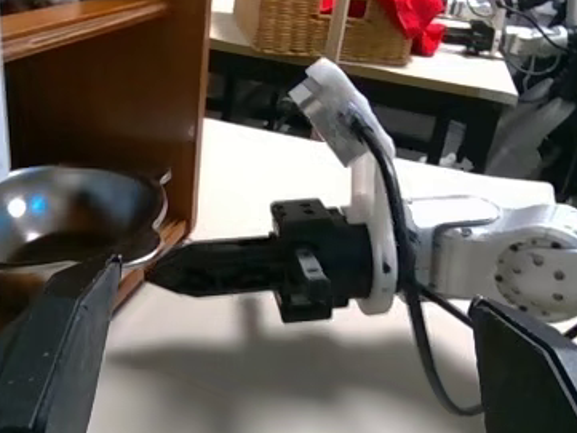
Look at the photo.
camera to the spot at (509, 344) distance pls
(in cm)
9.8
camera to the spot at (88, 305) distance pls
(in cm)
8.7
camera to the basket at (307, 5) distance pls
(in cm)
127.4
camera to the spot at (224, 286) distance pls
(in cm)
33.6
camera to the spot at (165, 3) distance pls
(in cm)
38.4
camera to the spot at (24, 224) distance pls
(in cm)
39.7
